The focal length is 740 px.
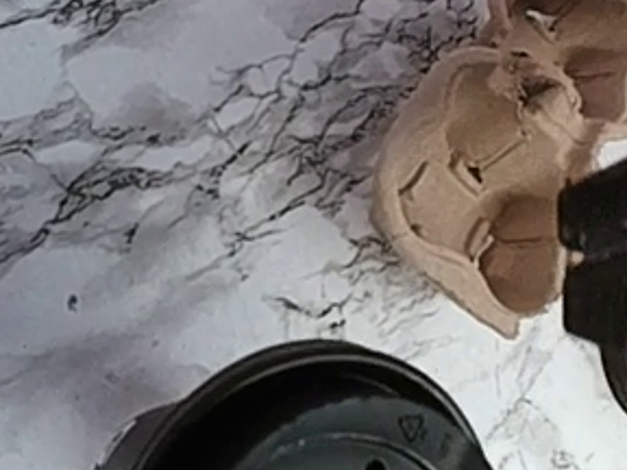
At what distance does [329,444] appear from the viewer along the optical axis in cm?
13.3

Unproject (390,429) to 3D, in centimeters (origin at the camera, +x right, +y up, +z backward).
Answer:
(1.5, -3.7, -13.8)

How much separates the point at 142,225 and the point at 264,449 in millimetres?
142

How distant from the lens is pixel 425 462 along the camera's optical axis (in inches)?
5.50

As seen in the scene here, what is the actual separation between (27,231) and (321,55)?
5.60 inches

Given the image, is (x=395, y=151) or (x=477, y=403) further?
(x=477, y=403)

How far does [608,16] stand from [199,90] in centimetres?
22.2

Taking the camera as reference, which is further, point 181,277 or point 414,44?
point 414,44

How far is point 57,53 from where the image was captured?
0.820 ft

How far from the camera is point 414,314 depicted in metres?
0.295

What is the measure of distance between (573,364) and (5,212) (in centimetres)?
25.6

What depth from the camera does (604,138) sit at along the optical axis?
31.3cm

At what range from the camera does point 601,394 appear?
1.102ft

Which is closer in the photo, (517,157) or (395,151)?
(395,151)

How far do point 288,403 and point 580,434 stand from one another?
0.240 m

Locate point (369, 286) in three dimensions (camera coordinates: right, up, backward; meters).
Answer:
(0.022, -0.020, -0.288)

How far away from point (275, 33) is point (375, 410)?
0.646 ft

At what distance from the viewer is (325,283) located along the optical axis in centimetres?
28.0

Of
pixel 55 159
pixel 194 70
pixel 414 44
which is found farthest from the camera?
pixel 414 44

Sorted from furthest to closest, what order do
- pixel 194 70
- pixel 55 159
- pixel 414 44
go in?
1. pixel 414 44
2. pixel 194 70
3. pixel 55 159

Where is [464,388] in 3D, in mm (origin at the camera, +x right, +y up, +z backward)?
(64, -64, -299)

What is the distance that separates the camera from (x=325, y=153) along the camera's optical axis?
0.292 meters

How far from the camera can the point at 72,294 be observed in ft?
0.772
